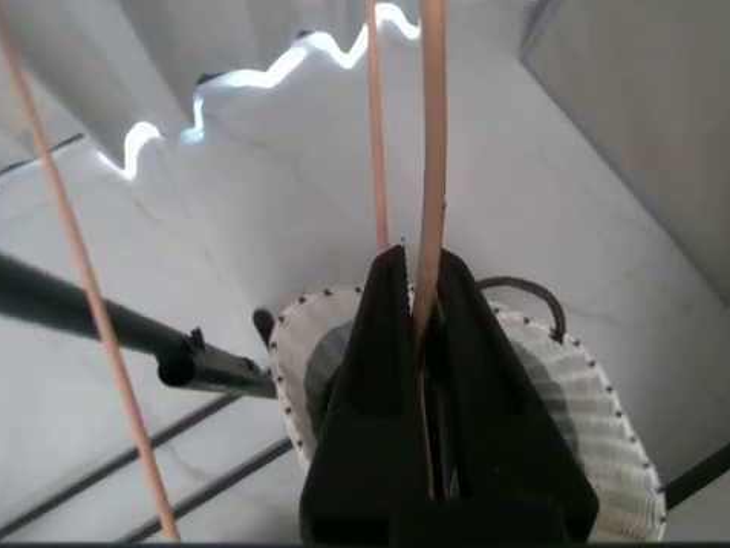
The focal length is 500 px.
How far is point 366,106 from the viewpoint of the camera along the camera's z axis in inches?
47.69

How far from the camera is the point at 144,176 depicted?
3.723 feet

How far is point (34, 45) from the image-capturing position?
0.812 metres

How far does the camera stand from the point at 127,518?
95.9cm

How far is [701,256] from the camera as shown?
1.088m

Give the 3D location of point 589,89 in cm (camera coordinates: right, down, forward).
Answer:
(52.3, -42.9, 113.5)

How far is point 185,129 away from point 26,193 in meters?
0.379

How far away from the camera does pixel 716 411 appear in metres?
1.035

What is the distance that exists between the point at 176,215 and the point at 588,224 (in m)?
0.945

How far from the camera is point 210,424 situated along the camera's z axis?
1.007m

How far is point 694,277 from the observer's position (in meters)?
1.109

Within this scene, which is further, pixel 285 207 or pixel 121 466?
pixel 285 207

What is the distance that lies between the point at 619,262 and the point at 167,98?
3.478 feet

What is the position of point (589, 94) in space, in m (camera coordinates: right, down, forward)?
(0.525, -0.420, 1.139)

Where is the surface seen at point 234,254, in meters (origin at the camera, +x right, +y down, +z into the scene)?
(-0.289, -0.042, 1.101)

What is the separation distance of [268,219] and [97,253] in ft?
1.244

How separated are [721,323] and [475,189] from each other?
62.9cm

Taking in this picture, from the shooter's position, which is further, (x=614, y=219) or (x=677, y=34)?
(x=614, y=219)

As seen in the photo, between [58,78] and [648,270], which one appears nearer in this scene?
[58,78]

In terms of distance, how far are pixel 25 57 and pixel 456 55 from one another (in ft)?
3.058

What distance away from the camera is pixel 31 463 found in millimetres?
978
